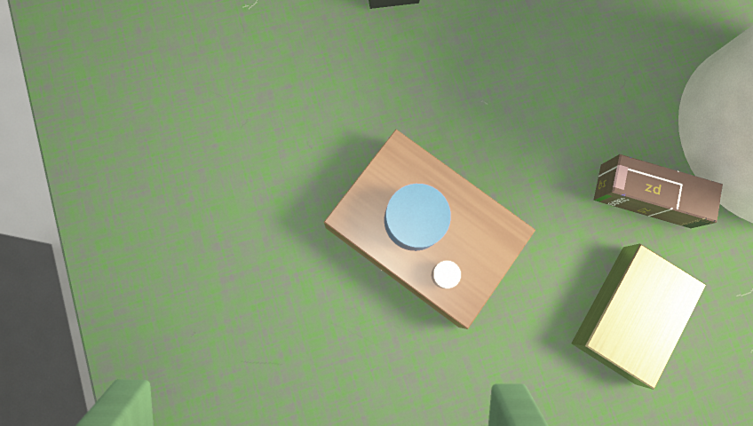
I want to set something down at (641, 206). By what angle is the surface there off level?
Approx. 90 degrees
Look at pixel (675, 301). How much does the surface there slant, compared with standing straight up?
Approx. 90 degrees
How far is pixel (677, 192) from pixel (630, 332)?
Approx. 3 inches
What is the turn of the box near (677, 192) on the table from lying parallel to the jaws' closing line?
Approx. 15 degrees
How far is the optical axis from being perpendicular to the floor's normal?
Approx. 79 degrees
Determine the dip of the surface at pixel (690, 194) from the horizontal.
Approx. 0 degrees
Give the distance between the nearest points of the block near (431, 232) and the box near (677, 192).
Approx. 2 inches
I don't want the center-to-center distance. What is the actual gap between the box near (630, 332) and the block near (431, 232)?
Approx. 2 inches
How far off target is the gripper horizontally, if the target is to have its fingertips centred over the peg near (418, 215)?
Approx. 3 inches
